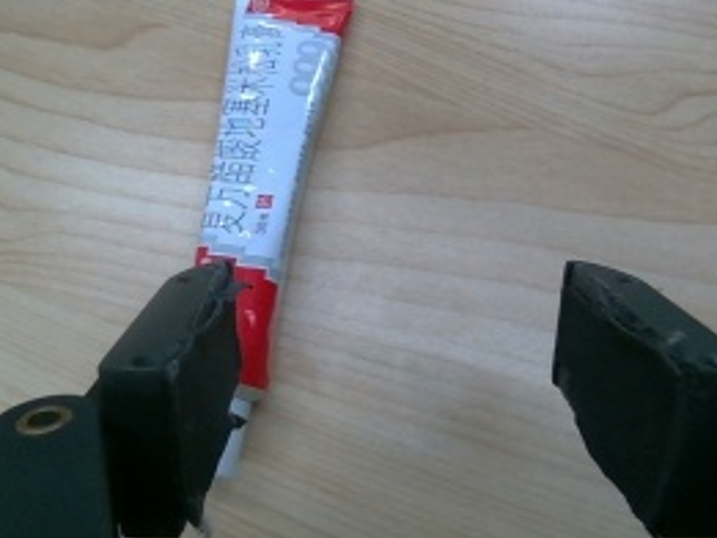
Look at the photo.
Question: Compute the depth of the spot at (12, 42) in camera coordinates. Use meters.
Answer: approximately 0.172 m

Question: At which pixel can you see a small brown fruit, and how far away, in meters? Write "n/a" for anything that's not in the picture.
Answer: n/a

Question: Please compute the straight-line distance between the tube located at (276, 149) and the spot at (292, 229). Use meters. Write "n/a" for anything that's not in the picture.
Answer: approximately 0.020 m

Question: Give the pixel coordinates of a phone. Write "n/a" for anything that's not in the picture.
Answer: n/a

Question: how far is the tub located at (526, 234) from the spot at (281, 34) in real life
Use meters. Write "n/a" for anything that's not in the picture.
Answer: n/a

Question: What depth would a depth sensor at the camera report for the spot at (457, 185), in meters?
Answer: approximately 0.156 m

